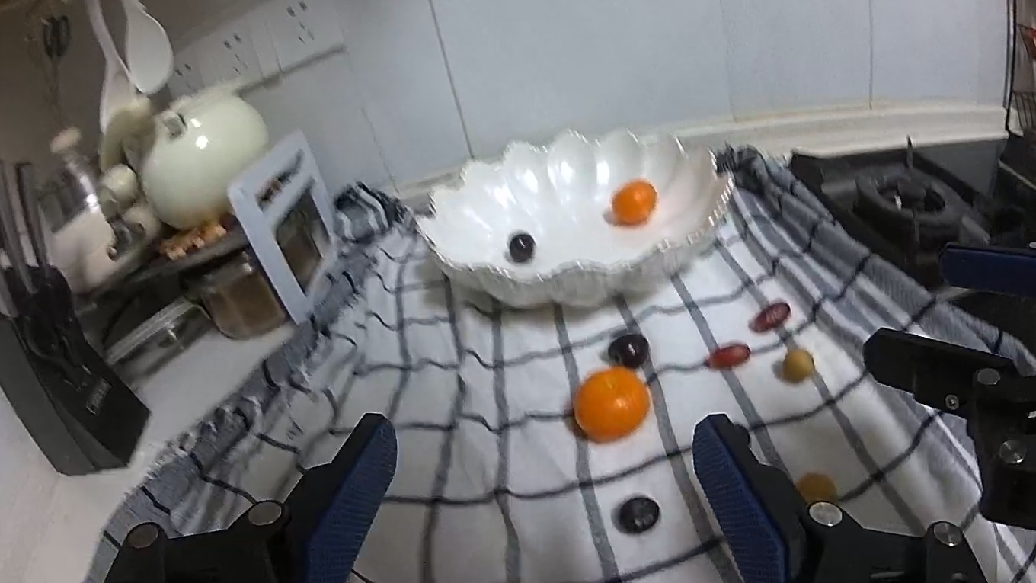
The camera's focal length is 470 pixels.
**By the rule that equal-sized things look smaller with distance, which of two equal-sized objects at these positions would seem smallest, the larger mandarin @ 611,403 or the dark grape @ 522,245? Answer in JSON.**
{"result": "the dark grape"}

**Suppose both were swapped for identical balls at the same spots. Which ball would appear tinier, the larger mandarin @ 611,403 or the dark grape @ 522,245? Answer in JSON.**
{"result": "the dark grape"}

